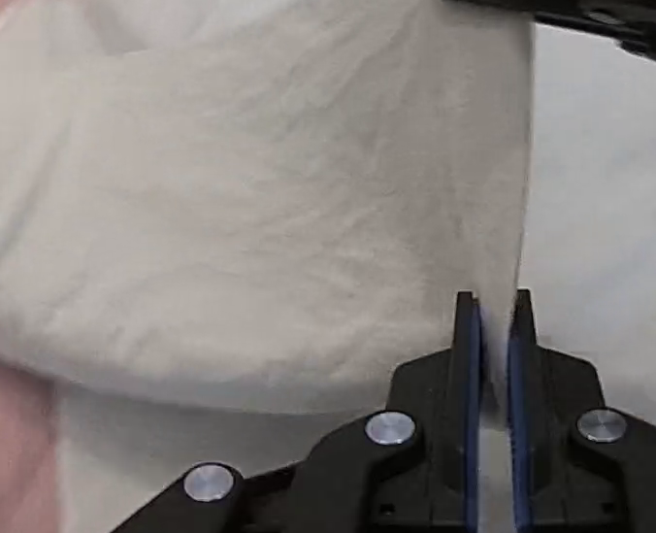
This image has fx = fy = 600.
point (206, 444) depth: 18.9cm
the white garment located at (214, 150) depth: 15.0cm
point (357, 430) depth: 8.4cm
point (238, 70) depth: 15.2cm
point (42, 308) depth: 14.0cm
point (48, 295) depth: 14.1cm
